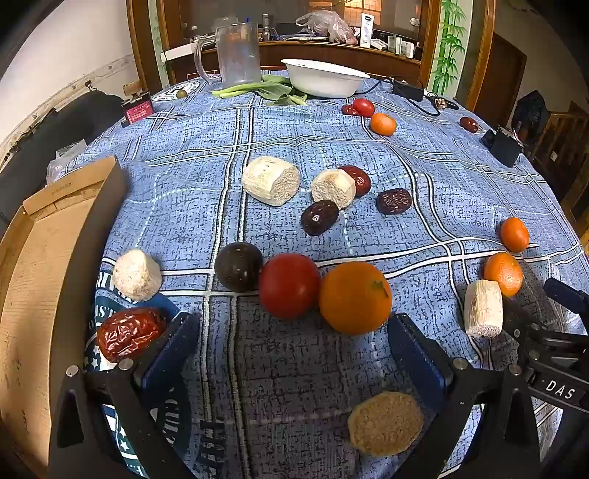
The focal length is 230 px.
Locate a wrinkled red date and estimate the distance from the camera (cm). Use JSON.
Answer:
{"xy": [130, 333], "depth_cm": 8.6}

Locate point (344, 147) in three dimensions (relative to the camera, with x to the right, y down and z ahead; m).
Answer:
(0.049, -0.096, 0.198)

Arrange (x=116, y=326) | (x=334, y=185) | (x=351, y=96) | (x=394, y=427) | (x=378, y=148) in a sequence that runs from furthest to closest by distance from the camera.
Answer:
(x=351, y=96) > (x=378, y=148) > (x=334, y=185) > (x=116, y=326) > (x=394, y=427)

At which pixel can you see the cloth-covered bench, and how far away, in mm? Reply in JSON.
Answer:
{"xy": [331, 147], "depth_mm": 199}

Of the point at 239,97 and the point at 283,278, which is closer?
the point at 283,278

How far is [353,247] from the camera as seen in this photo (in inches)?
5.53

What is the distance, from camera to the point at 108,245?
13.2 centimetres

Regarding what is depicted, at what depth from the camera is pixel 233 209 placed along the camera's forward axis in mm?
157

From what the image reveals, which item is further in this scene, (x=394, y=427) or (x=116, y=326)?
(x=116, y=326)

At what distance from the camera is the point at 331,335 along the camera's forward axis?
0.347 feet

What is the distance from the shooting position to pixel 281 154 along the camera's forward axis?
7.85 inches

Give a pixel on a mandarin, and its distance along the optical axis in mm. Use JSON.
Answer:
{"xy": [354, 296], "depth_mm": 91}

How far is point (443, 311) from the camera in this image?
11.1cm

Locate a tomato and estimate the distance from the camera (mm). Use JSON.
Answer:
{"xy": [289, 285], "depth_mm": 98}

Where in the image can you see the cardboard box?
(33, 280)

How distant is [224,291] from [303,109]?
23.9 cm

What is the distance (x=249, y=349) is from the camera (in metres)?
0.102

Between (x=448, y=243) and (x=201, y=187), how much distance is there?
7.77 inches

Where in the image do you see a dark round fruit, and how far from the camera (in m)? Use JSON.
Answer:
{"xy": [238, 272], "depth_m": 0.111}

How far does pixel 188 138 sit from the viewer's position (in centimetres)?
22.8

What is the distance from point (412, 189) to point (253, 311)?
0.498 feet

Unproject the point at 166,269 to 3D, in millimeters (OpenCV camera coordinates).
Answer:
(-83, 14, 130)
